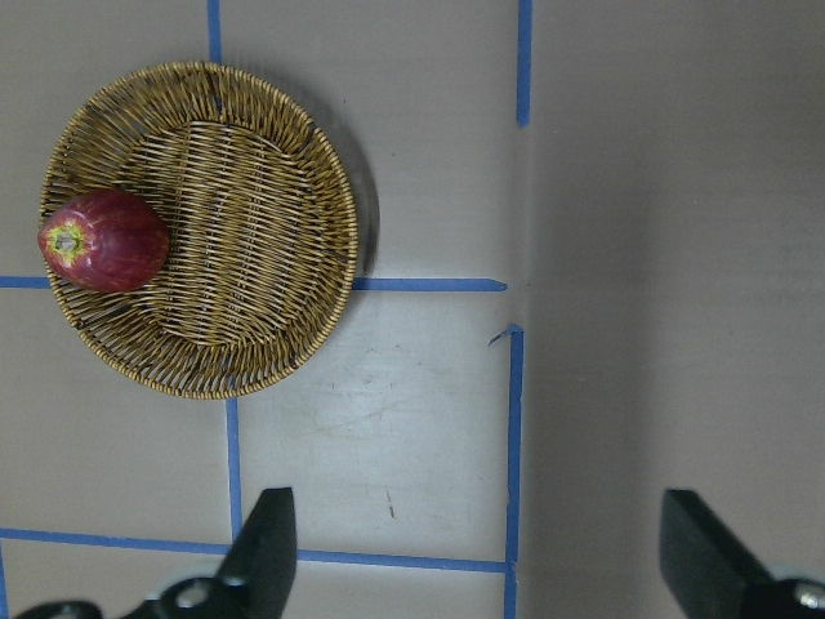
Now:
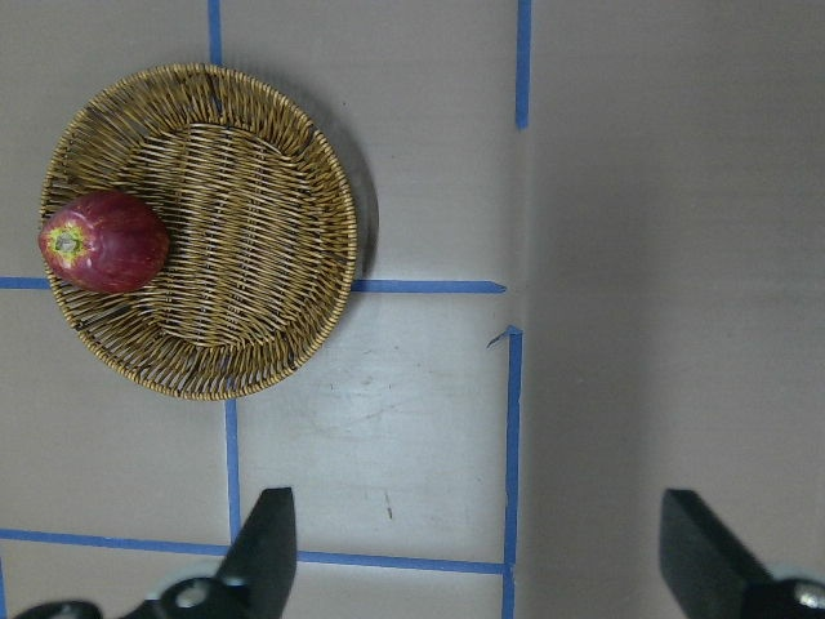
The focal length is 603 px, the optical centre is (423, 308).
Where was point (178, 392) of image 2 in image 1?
[179, 391]
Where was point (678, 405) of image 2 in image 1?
[680, 403]
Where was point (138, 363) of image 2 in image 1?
[139, 362]
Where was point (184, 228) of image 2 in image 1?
[185, 227]
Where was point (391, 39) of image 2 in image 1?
[391, 36]
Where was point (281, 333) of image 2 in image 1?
[282, 332]
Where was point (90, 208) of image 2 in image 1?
[90, 207]
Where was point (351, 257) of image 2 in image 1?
[352, 255]
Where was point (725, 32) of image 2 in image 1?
[727, 28]
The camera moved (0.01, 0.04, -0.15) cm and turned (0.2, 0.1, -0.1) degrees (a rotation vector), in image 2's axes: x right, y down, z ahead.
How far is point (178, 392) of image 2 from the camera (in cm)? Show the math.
Same point in image 1: (179, 391)
Lens distortion: small
With the camera's turn undone = (179, 391) rotated by (-0.2, -0.1, 0.1) degrees = (178, 393)
Parallax in y = 393 - 392 = 1 px, too small to triangulate
Depth by eye ~ 47.3 cm
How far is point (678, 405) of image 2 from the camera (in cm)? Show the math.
Same point in image 1: (680, 403)
Lens distortion: small
With the camera's turn undone = (680, 403) rotated by (-0.2, -0.1, 0.1) degrees = (679, 406)
Parallax in x = 679 - 678 = 1 px, too small to triangulate
Depth by eye ~ 47.0 cm
